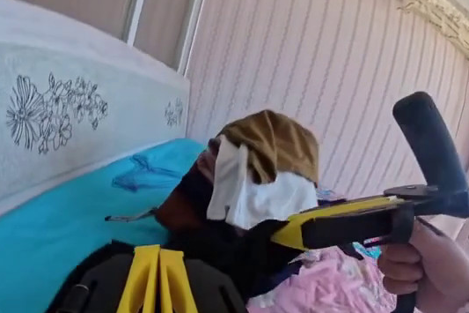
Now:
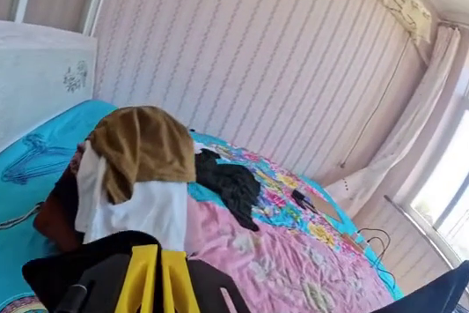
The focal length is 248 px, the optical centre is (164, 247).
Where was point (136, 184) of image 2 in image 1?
[277, 171]
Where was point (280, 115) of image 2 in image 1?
[365, 155]
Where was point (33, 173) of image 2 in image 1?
[143, 184]
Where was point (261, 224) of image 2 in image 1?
[362, 255]
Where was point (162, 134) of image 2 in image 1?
[292, 133]
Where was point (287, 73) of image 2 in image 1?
[368, 112]
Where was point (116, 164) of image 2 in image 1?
[259, 149]
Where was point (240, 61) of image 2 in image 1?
[324, 102]
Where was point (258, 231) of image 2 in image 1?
[362, 259]
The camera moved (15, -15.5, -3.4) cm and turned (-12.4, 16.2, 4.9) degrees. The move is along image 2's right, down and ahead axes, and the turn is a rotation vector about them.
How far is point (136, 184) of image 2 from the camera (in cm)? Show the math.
Same point in image 1: (277, 171)
Lens distortion: too large to triangulate
Depth ≈ 55.0 cm
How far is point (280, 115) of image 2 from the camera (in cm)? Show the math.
Same point in image 1: (365, 155)
Lens distortion: too large to triangulate
Depth ≈ 201.4 cm
